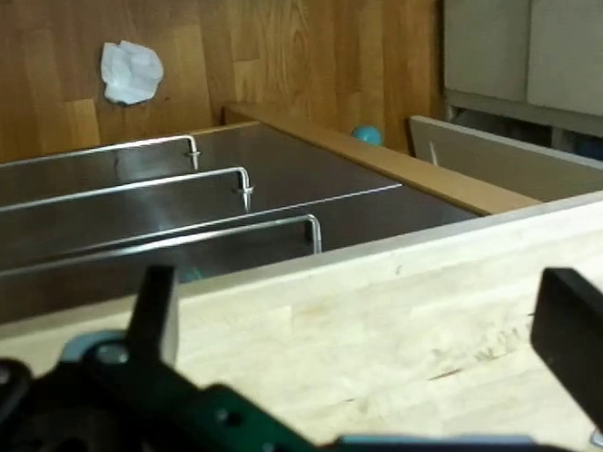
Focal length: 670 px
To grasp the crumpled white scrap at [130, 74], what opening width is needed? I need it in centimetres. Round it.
Approx. 12 centimetres
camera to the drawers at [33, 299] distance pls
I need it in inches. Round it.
Approx. 20 inches
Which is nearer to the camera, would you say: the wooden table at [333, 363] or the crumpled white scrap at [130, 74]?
The wooden table
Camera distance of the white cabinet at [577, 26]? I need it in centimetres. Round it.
Approx. 106 centimetres
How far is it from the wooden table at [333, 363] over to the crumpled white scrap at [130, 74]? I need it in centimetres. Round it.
Approx. 87 centimetres
